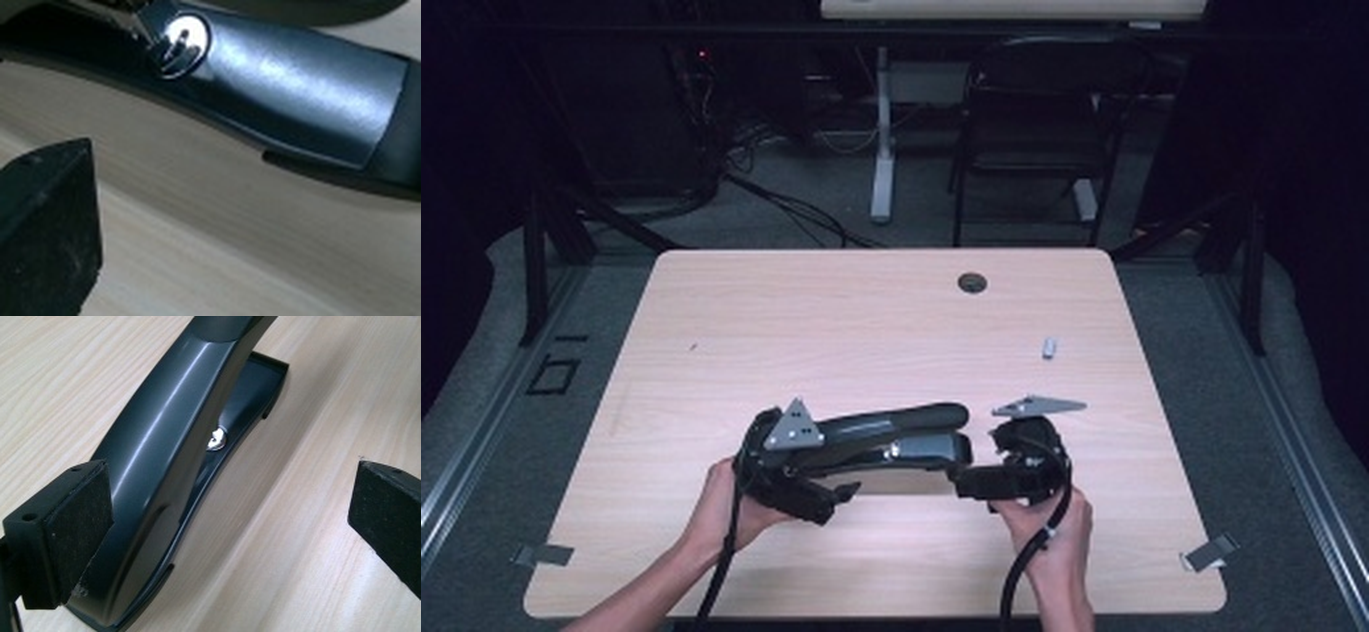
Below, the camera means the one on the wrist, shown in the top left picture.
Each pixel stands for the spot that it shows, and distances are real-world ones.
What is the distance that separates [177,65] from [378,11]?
0.342 ft

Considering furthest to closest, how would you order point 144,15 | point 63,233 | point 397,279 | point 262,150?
point 144,15 > point 262,150 > point 397,279 > point 63,233

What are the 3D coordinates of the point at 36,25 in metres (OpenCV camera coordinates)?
(-0.069, -0.054, 0.245)

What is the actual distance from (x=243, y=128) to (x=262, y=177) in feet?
0.061

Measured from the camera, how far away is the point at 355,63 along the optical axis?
0.641ft

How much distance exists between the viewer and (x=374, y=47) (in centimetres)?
21.4

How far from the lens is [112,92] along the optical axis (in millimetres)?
241

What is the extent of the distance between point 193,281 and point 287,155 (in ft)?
0.173

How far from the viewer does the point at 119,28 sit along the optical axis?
22.6cm

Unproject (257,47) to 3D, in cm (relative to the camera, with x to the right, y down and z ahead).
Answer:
(1.7, -4.0, 21.0)

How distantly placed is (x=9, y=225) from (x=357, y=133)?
134mm

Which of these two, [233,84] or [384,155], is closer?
[384,155]

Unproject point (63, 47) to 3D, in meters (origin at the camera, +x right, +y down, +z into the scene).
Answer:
(-0.057, -0.044, 0.238)

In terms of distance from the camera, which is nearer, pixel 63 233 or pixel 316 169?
pixel 63 233

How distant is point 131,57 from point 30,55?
0.047 meters

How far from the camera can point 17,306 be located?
75 millimetres

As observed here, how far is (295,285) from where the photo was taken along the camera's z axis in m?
0.189

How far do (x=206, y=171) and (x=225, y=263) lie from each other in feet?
0.113

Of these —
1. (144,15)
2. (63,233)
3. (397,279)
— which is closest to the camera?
(63,233)

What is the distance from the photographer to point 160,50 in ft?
0.725

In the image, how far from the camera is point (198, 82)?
21.3 cm

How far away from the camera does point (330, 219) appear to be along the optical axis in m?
0.193

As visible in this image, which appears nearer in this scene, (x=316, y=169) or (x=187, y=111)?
(x=316, y=169)
